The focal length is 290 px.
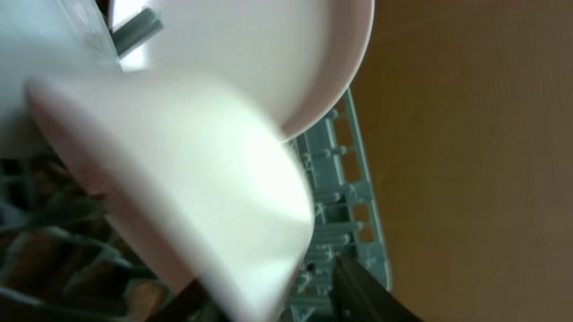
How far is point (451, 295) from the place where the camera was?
0.523 m

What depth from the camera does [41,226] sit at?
171mm

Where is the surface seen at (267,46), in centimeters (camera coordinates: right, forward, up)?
(-1.2, 20.7, 8.0)

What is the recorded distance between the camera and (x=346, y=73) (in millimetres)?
175

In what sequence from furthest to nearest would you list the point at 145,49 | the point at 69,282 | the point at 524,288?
the point at 524,288
the point at 145,49
the point at 69,282

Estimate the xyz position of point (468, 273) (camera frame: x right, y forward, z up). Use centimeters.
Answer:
(32.5, 50.7, -20.0)

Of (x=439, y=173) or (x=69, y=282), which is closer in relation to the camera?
(x=69, y=282)

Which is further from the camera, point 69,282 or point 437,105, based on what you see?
point 437,105

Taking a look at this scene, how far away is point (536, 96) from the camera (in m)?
0.445

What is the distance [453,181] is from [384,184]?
0.119m

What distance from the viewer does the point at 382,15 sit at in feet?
1.824

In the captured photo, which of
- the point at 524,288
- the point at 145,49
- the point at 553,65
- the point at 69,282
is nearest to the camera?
the point at 69,282

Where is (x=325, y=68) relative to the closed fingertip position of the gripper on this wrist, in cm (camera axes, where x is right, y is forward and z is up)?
(2.7, 9.5, 9.5)

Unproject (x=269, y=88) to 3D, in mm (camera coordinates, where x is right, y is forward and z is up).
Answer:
(-10, 206, 51)

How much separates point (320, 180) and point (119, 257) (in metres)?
0.311

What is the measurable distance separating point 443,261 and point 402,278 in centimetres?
8.5

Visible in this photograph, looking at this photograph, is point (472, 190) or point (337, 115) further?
point (472, 190)

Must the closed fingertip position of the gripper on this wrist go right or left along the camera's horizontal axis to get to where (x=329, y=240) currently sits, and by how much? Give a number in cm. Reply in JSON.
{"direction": "right", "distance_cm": 5.7}

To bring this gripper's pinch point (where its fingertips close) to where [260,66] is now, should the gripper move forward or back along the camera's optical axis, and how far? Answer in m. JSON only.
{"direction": "forward", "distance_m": 0.114}

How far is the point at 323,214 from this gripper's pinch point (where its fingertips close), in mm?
378

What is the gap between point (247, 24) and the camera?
20.9cm

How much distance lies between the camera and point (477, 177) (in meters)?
0.491

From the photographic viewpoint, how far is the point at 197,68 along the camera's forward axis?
0.715 feet

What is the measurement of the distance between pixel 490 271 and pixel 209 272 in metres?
0.579

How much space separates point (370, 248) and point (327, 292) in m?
0.092

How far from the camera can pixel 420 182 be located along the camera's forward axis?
539 millimetres

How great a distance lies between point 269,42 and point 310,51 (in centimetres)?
3.1
